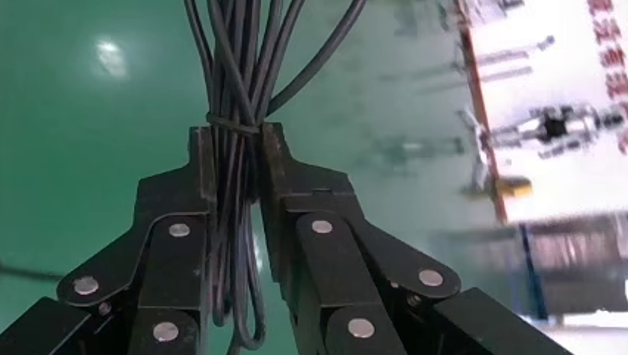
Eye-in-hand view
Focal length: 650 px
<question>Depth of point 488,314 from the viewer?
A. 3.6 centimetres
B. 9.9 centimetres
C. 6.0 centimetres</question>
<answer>B</answer>
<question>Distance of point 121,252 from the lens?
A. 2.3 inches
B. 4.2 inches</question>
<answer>B</answer>
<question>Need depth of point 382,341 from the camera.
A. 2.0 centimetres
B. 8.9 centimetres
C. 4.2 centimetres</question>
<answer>B</answer>
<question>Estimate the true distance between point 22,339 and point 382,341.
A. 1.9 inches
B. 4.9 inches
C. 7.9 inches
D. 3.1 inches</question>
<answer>A</answer>
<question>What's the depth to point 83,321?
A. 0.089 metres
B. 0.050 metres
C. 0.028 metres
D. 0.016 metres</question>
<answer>A</answer>
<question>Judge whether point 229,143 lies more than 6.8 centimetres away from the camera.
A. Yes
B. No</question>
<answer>A</answer>
